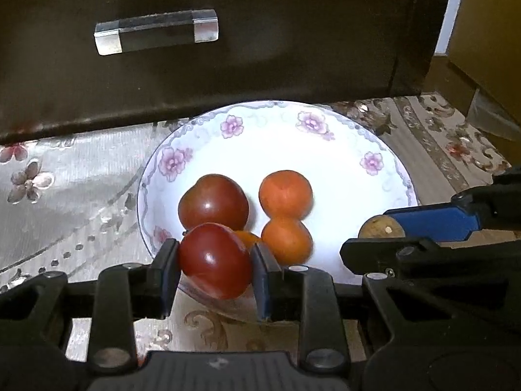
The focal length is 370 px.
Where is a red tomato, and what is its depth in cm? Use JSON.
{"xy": [214, 261], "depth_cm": 14.0}
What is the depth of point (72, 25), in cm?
24.6
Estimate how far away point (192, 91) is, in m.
0.309
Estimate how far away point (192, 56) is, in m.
0.286
